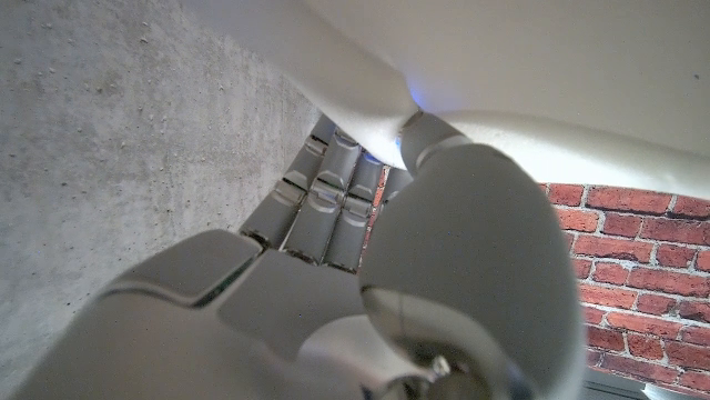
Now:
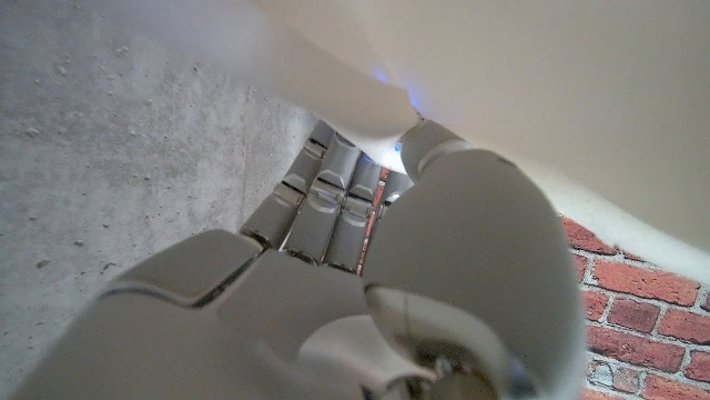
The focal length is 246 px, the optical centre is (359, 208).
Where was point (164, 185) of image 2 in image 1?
[248, 186]
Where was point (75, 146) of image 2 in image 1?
[217, 169]
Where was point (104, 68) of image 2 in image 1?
[225, 126]
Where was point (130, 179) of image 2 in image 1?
[235, 184]
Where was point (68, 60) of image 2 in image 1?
[214, 127]
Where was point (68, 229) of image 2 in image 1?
[215, 212]
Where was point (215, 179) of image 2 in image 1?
[270, 181]
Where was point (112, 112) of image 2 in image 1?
[228, 149]
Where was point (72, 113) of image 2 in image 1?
[215, 153]
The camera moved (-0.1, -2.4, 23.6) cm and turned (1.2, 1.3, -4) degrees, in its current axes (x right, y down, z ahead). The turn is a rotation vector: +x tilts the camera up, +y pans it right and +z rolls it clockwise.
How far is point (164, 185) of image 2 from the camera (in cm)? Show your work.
Match in image 1: (248, 186)
Lens distortion: small
Without the rotation = (248, 186) rotated by (-1.2, -1.3, 4) degrees = (243, 183)
Parallax in x = 243 - 164 = 79 px
Pixels from centre = 243 - 359 = -116 px
Depth = (focal length · move right - pixels from centre · move ahead) / parallax = (246 · (-0.1) - (-116) · 23.6) / 79 = (-24.6 - (-2737.6)) / 79 = 2713 / 79 = 34.3 cm
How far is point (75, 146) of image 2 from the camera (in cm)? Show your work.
Match in image 1: (217, 169)
Lens distortion: small
Without the rotation = (217, 169) rotated by (-1.2, -1.3, 4) degrees = (213, 164)
Parallax in x = 213 - 75 = 138 px
Pixels from centre = 213 - 359 = -146 px
Depth = (focal length · move right - pixels from centre · move ahead) / parallax = (246 · (-0.1) - (-146) · 23.6) / 138 = (-24.6 - (-3445.6)) / 138 = 3421 / 138 = 24.8 cm
